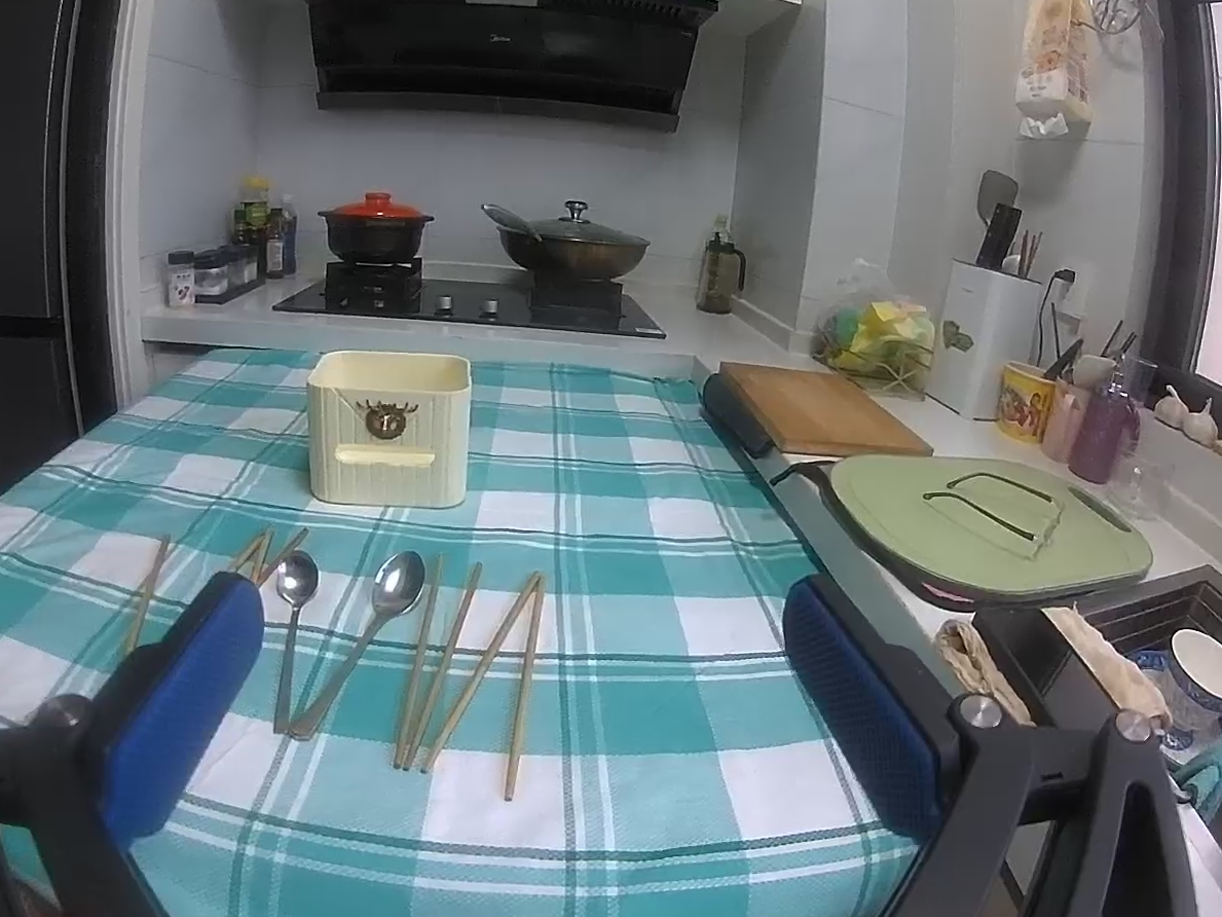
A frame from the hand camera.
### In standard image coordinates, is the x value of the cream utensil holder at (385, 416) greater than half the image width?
no

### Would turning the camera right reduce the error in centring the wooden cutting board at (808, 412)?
yes

